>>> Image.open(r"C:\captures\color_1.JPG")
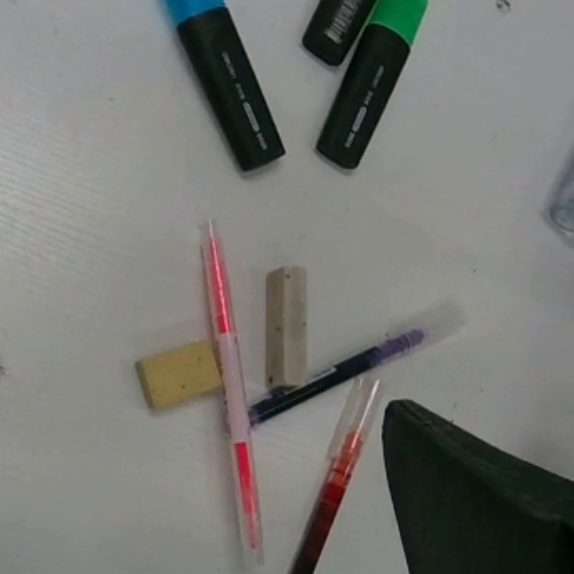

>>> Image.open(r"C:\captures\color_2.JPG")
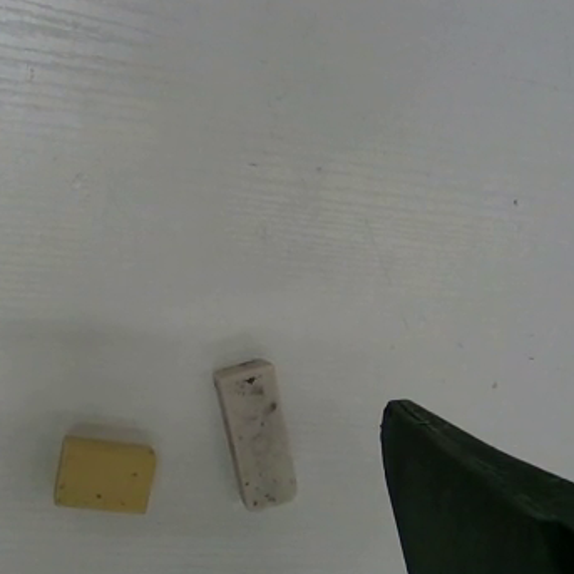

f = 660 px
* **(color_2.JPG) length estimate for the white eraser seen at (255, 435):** 5.6 centimetres.
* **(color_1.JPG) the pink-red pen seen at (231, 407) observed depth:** 28.5 centimetres.
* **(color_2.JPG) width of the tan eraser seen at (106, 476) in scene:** 2.4 centimetres.
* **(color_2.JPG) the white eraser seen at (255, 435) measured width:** 2.2 centimetres.
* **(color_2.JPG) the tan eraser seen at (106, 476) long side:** 3.3 centimetres.
